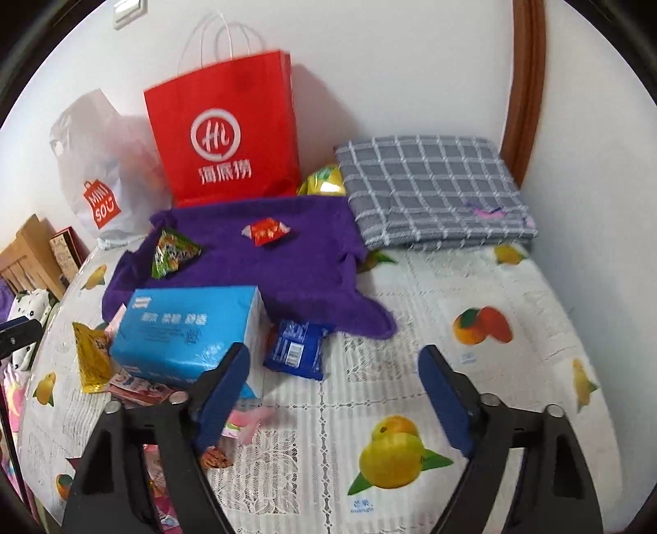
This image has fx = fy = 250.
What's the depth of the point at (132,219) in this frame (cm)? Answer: 35 centimetres.
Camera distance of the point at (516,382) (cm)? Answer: 20 centimetres.
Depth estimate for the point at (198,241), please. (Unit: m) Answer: 0.37 metres.
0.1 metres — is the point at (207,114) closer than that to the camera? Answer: No.
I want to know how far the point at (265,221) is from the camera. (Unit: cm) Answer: 35 centimetres.
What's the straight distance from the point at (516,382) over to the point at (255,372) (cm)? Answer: 26 centimetres.
